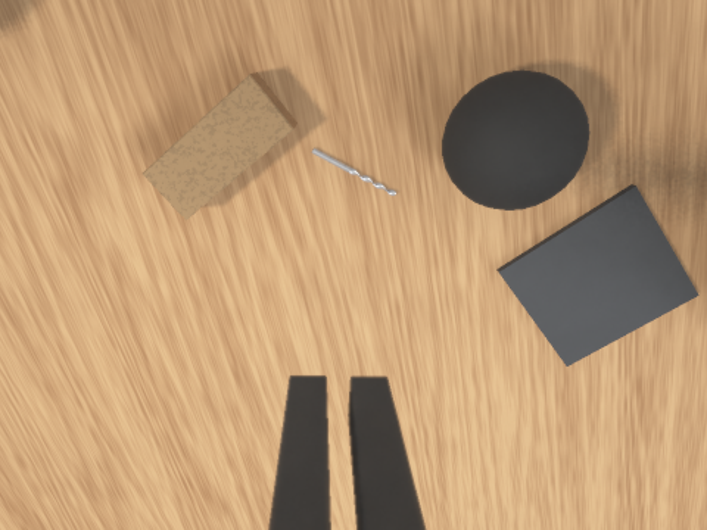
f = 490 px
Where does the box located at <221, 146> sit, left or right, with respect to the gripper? Left, as far as I can tell.
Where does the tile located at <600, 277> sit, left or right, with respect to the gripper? Right, as far as I can tell.
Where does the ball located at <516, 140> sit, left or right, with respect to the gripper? Right, as far as I can tell.
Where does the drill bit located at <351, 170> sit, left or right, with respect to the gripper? Right, as far as I can tell.
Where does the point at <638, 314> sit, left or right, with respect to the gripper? Right, as far as I can tell.
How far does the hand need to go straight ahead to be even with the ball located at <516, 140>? Still 5.4in.
